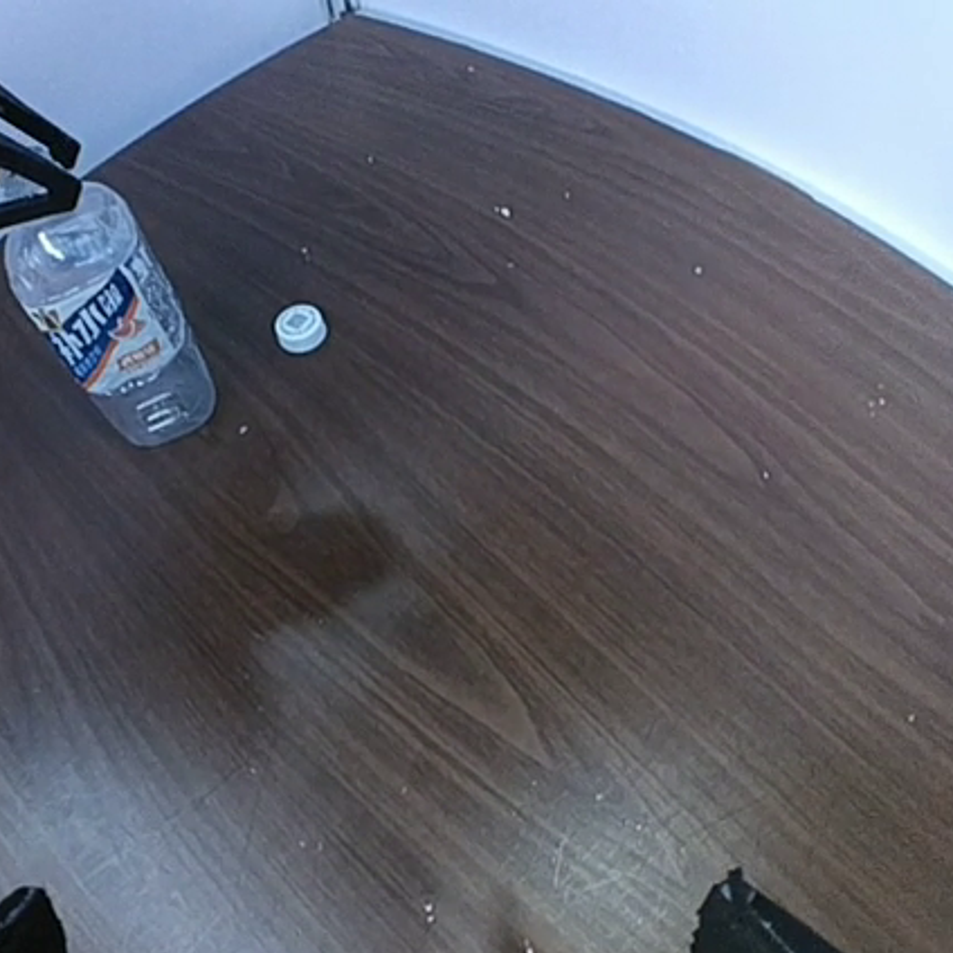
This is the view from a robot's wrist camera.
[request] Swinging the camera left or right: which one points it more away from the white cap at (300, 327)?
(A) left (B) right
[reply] B
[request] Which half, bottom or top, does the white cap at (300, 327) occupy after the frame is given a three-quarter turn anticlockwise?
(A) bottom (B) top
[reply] B
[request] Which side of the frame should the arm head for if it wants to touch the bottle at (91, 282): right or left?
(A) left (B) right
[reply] A
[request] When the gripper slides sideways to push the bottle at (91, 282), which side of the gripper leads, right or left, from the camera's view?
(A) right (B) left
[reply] B
